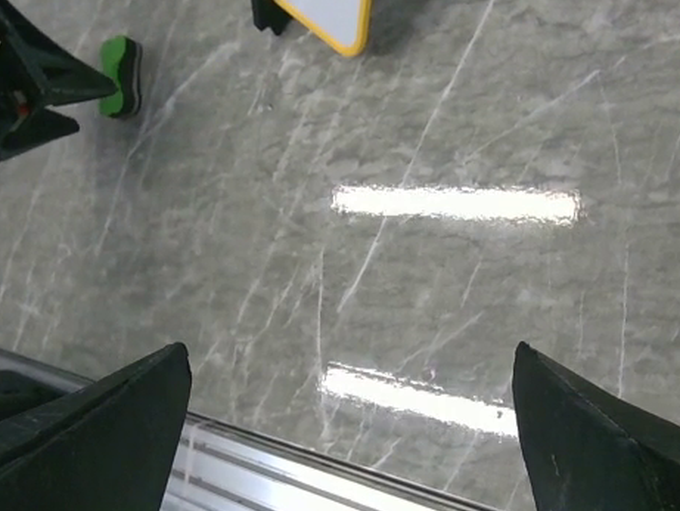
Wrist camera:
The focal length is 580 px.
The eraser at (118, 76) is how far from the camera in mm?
approx. 553 mm
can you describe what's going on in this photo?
a camera looks down on a glossy grey marbled surface, with dark gripper fingers at the bottom corners and another dark gripper at the upper left, close to a green eraser-like object. part of a white panel with a yellow edge pokes in at the top, and a silvery metal rail runs along the bottom. bright strips of light reflect off the surface.
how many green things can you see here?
there's just one green thing.
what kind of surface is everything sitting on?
it's a shiny grey surface with a marble-like pattern and pale veins.
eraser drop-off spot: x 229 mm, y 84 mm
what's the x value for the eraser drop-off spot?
229 mm
